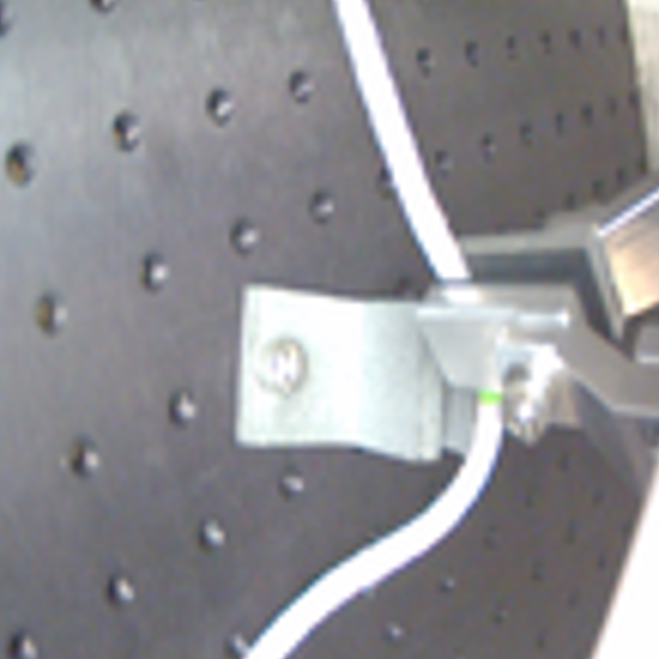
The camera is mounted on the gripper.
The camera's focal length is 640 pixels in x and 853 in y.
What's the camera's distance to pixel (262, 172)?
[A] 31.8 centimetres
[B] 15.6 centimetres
B
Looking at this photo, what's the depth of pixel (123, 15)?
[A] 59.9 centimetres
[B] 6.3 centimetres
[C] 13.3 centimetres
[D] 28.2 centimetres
C
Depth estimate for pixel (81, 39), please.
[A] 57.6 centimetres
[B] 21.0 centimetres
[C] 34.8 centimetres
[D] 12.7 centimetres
D
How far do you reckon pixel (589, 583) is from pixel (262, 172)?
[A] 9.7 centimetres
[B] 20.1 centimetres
B
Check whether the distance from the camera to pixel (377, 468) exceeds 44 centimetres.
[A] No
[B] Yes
A
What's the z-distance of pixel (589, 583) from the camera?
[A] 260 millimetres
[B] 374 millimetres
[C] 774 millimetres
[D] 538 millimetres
A
